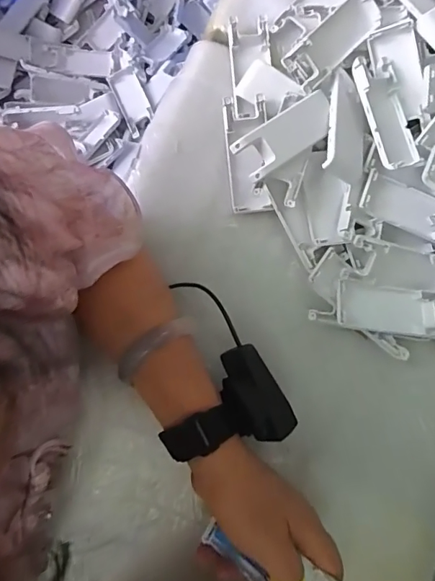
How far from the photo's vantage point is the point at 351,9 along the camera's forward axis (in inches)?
14.48

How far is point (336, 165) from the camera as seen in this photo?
1.254 ft

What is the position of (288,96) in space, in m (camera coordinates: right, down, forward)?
(0.064, -0.175, 0.380)

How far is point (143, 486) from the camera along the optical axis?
0.396 meters

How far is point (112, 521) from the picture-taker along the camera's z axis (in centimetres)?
39.2

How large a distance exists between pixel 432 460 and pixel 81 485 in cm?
29.8

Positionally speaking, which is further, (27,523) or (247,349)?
(247,349)

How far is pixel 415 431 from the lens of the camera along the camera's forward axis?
0.418 m

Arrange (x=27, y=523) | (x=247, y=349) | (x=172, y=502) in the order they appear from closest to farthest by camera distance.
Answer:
1. (x=27, y=523)
2. (x=247, y=349)
3. (x=172, y=502)

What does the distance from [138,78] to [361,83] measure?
32.7 cm

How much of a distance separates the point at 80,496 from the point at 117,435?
0.173ft

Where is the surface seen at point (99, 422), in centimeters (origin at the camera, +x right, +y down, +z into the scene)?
(-10.5, 11.3, 40.7)

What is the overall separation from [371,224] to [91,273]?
243 mm

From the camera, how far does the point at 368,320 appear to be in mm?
380

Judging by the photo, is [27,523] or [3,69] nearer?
[27,523]

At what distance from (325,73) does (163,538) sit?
0.421 metres

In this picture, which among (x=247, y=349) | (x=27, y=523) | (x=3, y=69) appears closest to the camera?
(x=27, y=523)

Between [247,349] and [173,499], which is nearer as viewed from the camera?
[247,349]

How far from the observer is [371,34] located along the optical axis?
1.243 feet

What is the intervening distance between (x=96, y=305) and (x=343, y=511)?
0.271 m

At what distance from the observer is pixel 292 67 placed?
0.392m

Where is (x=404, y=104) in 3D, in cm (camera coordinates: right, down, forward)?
(17.2, -17.2, 39.6)

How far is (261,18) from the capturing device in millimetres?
399
